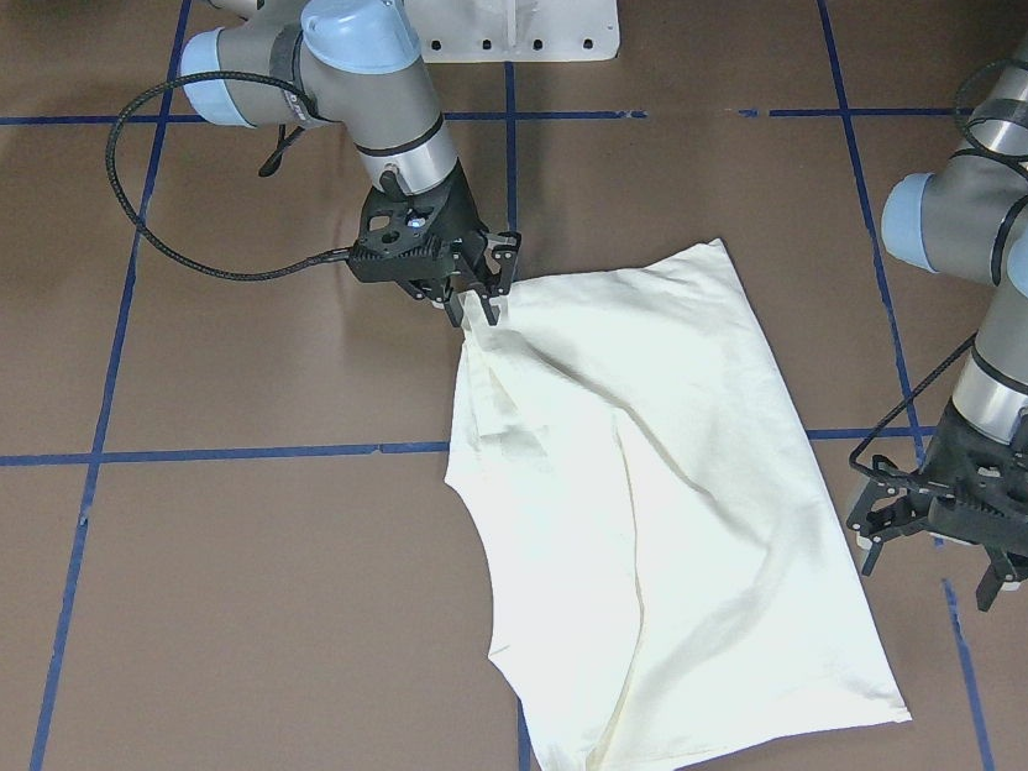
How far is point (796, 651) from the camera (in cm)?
74.4
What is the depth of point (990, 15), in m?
1.10
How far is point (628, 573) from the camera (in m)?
0.77
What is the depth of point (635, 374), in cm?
85.4
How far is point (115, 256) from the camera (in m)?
0.90
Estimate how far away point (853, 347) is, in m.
0.89
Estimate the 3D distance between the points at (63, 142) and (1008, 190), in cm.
96.7
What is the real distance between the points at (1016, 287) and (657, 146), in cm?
52.6
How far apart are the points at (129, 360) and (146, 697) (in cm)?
32.0
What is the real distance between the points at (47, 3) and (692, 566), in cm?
99.7
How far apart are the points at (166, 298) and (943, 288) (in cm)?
82.4
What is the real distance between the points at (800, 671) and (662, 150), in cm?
57.1
